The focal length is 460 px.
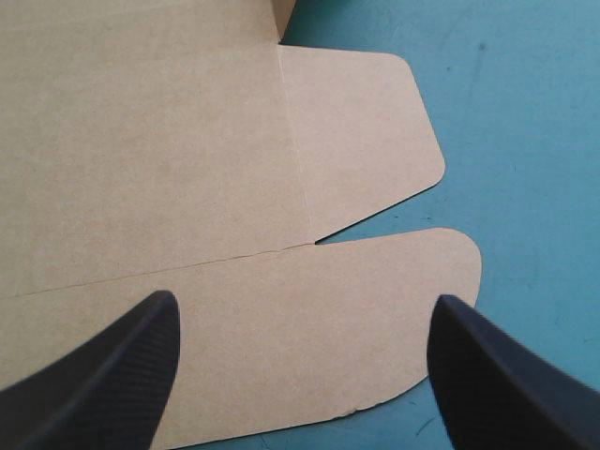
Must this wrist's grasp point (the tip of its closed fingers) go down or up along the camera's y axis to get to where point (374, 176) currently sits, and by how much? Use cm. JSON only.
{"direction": "up", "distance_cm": 5.0}

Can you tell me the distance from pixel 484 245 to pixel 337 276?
0.092m

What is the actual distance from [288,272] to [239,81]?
0.569 feet

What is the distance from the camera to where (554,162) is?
31.2 centimetres

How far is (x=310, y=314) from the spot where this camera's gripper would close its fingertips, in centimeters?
15.1

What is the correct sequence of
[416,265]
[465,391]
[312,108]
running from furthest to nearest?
[312,108] → [416,265] → [465,391]

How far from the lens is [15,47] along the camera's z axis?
16.61 inches

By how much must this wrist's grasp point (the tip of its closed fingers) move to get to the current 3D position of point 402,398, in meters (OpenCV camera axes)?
(0.053, 0.070, 0.121)

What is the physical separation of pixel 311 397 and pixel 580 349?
146mm

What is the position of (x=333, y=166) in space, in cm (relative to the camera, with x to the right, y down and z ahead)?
(2.4, -2.6, 32.4)

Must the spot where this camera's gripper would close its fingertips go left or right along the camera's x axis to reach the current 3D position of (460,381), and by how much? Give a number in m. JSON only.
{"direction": "right", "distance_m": 0.034}

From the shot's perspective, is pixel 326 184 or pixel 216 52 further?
pixel 216 52

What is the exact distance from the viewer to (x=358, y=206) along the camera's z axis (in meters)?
0.305

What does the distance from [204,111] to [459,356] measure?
0.983 feet

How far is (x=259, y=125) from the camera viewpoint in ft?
1.145

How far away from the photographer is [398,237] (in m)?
0.291

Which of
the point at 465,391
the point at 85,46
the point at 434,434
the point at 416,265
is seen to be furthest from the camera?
the point at 85,46

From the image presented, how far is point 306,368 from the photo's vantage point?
0.254 metres

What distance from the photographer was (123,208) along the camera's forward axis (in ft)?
1.041

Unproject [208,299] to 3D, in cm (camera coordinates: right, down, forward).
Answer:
(-5.4, 5.8, 27.9)

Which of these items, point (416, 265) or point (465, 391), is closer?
point (465, 391)

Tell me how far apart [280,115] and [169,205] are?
10.8 centimetres

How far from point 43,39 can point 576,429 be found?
1.588 ft

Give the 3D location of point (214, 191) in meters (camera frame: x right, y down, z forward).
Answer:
(-0.058, -0.008, 0.319)

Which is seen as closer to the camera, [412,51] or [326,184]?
[326,184]

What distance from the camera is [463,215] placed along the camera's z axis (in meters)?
0.296

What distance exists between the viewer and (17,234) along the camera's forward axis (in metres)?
0.313
